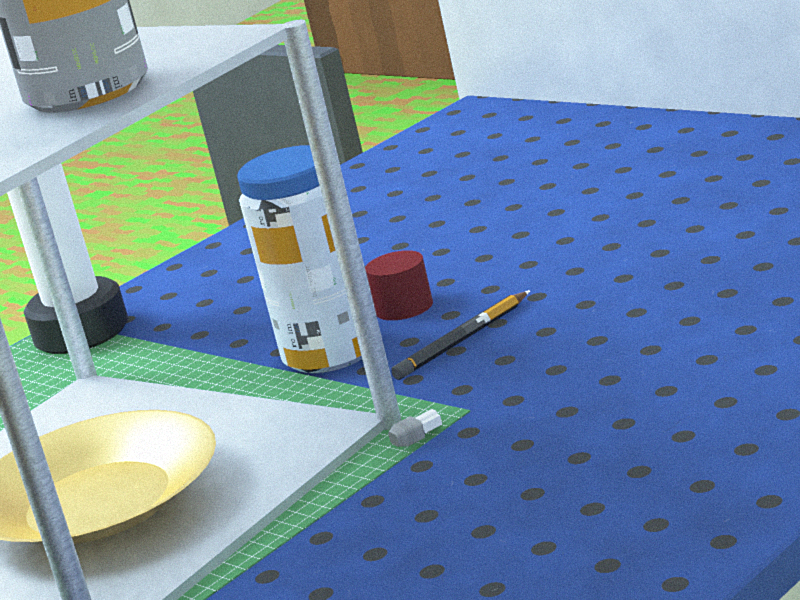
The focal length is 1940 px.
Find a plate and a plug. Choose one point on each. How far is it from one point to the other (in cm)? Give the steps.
Plate: pixel (109, 472), depth ≈ 127.7 cm
Plug: pixel (413, 428), depth ≈ 123.9 cm
Difference across the image ≈ 20.2 cm
Depth difference = 127.7 − 123.9 = 3.8 cm
Distance = √(difference across the image² + depth difference²) = √(20.2² + 3.8²) = 20.6 cm
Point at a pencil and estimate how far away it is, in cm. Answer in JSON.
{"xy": [456, 335], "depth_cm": 136.9}
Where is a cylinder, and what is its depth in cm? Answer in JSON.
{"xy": [399, 285], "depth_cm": 142.5}
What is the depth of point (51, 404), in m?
1.411
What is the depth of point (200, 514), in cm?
120.4
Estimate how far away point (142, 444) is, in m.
1.292
